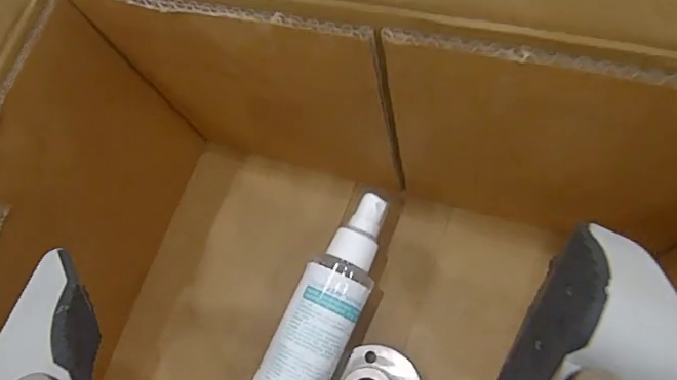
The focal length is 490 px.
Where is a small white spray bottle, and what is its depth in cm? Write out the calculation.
Location: (332, 291)
Opposite edges: (293, 294), (355, 323)
Apparent size = √((355 - 293)² + (323 - 294)²) = 68 px
Actual size ≈ 3.7 cm
Distance = focal length · actual size / apparent size = 490 · 3.7 / 68 = 26.7 cm
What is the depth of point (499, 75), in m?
0.163
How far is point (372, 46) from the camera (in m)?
0.174
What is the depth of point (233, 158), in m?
0.341
